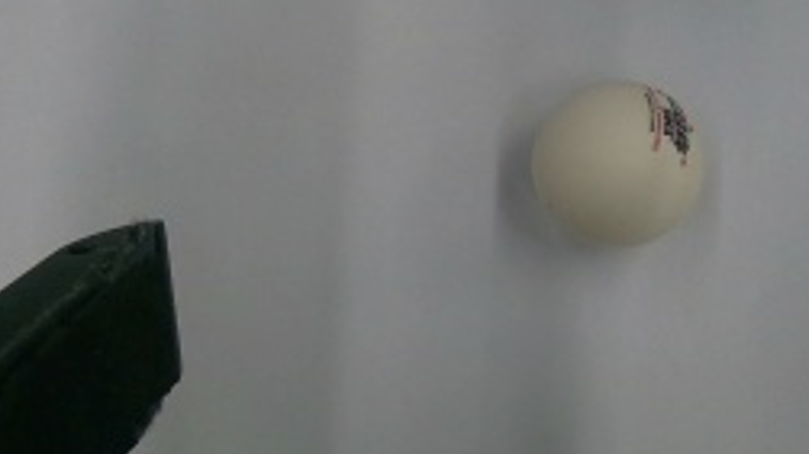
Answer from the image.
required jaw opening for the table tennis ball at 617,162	3.8cm
